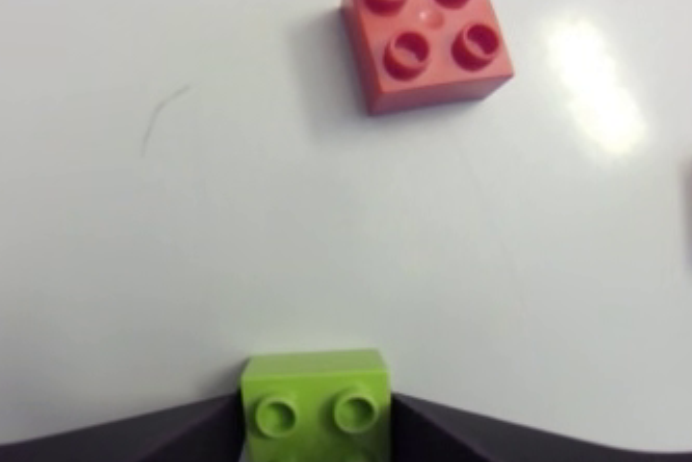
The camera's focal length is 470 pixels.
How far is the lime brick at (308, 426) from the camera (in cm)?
9.8
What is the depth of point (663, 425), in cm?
11.6
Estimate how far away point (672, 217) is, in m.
0.110
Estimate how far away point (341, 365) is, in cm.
9.9
